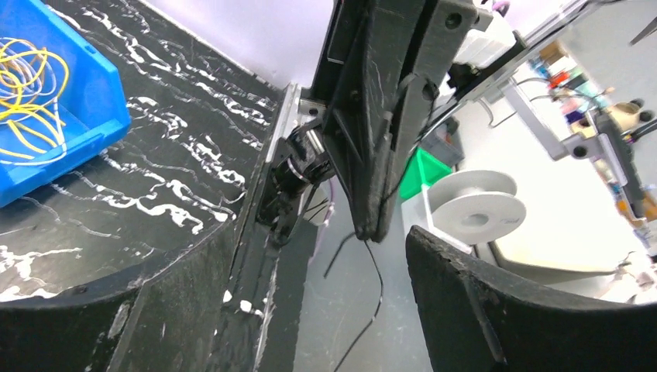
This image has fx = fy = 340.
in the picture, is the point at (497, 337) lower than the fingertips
Yes.
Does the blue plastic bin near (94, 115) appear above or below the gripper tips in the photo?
The blue plastic bin near (94, 115) appears above the gripper tips in the photo.
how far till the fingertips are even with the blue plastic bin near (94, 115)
That'd be 0.250 m.
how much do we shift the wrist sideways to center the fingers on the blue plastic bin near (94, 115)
My estimate is 0.279 m left.
